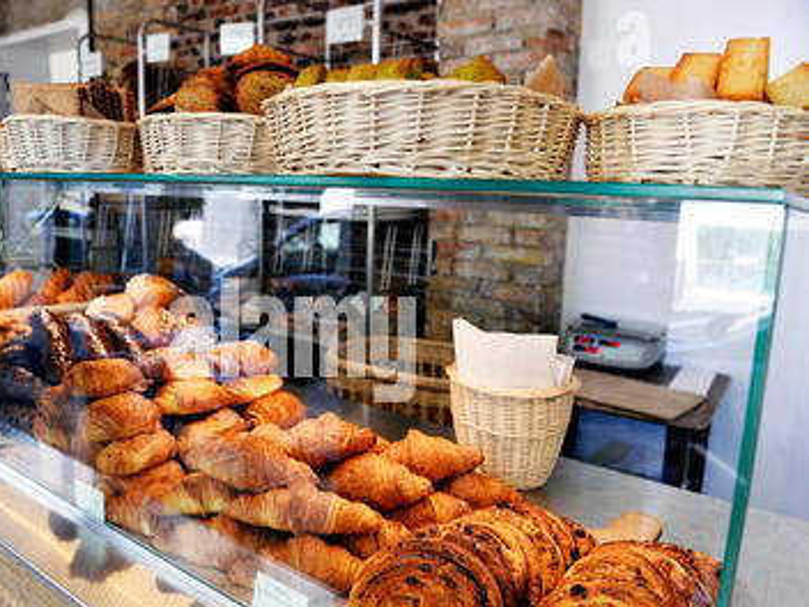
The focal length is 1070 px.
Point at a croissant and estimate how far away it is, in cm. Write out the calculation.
Location: (304, 511)
Endpoints: (228, 504), (380, 518)
Apparent span = √((380 − 228)² + (518 − 504)²) = 153 px
True span ≈ 15.3 cm
Distance from the camera = focal length × true span ÷ apparent span = 1070 × 15.3 ÷ 153 = 107.0 cm
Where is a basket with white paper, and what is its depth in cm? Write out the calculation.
Location: (511, 405)
Endpoints: (463, 320), (541, 486)
Apparent span = √((541 − 463)² + (486 − 320)²) = 183 px
True span ≈ 19.5 cm
Distance from the camera = focal length × true span ÷ apparent span = 1070 × 19.5 ÷ 183 = 114.0 cm
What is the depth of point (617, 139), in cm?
95.9
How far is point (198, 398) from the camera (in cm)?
125.7
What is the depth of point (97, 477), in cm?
125.7
